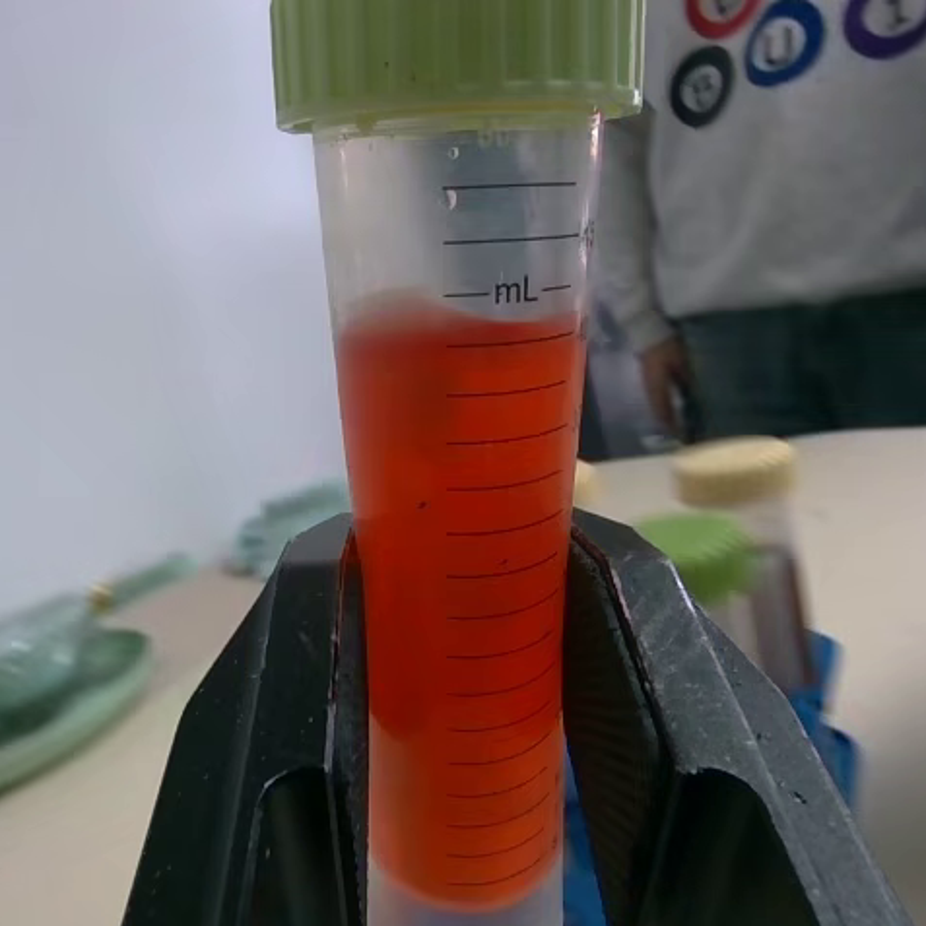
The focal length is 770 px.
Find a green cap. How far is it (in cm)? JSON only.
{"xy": [352, 59], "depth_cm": 6.2}
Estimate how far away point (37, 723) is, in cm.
45.1
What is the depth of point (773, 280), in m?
0.853
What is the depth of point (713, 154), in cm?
86.7
